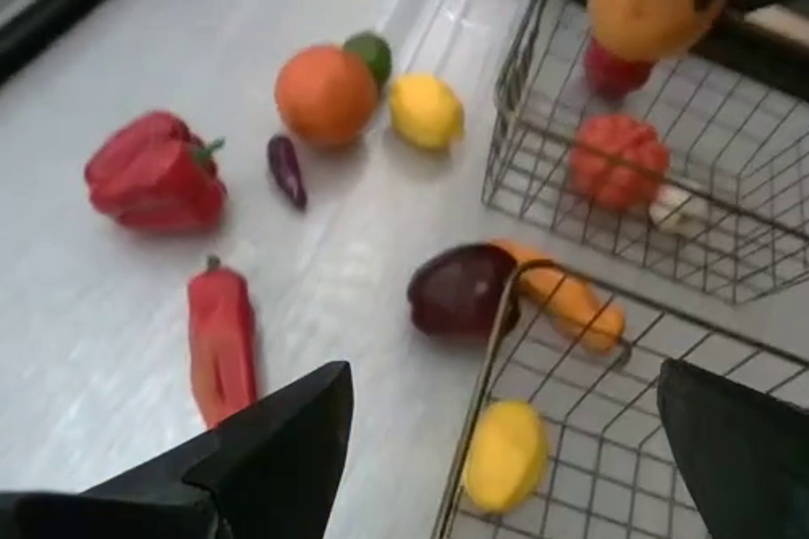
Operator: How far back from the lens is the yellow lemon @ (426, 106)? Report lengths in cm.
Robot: 41.6cm
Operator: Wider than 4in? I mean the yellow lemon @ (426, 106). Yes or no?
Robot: No
